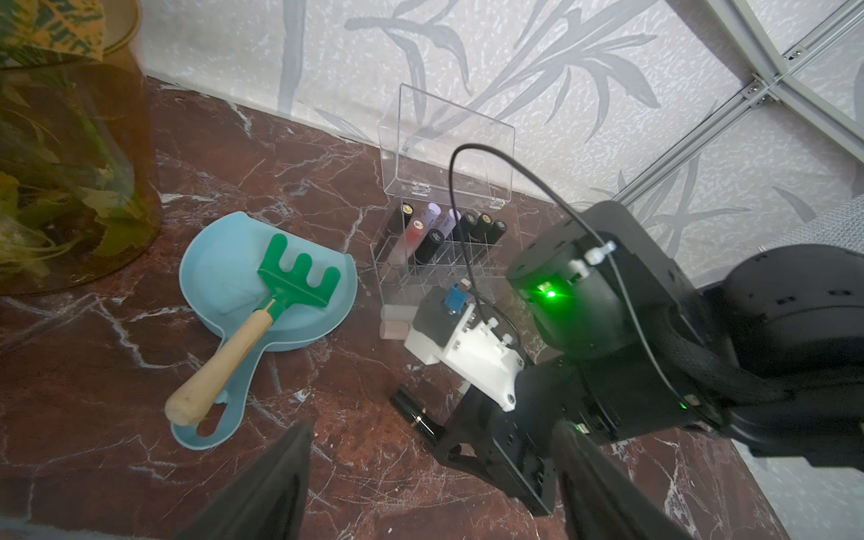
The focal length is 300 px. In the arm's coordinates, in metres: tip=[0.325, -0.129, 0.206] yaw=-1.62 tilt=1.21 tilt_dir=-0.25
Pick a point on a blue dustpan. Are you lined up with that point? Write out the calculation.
Blue dustpan: pixel (209, 262)
Going straight down, the gripper lands at: (308, 497)
Error right in the picture ≈ -0.131 m
Error up in the picture ≈ 0.161 m
Picture right, in the arm's axes = (cos(yaw), sin(yaw)) = (cos(-1.62), sin(-1.62)) = (-0.049, -0.999)
Picture up, in the arm's axes = (-sin(yaw), cos(yaw)) = (0.999, -0.049)
Move = error right · picture right + error up · picture up = -0.131 · (-0.049, -0.999) + 0.161 · (0.999, -0.049) = (0.167, 0.123) m
Target = tip + move = (0.325, -0.129) + (0.167, 0.123) = (0.492, -0.006) m
Length of the move = √(0.167² + 0.123²) = 0.207 m
Lined up (within 0.02 m)? 0.207 ≥ 0.02, so no
